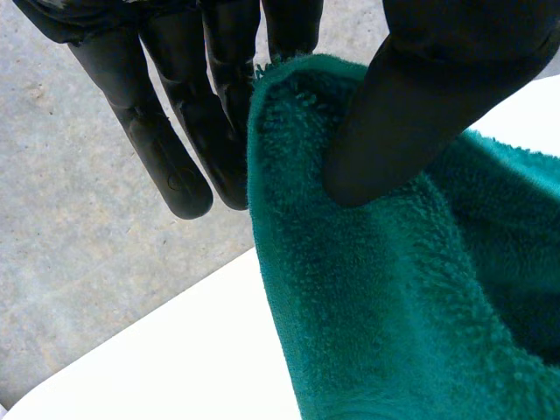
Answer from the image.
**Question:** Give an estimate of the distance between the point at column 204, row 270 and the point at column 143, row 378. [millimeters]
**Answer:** 224

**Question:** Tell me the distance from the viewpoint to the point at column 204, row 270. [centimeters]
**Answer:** 65.8

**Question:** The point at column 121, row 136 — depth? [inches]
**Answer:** 23.0

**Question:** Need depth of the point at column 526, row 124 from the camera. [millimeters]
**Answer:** 574

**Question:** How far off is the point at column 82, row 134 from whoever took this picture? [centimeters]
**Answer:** 56.4

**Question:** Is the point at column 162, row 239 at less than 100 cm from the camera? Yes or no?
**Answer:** Yes

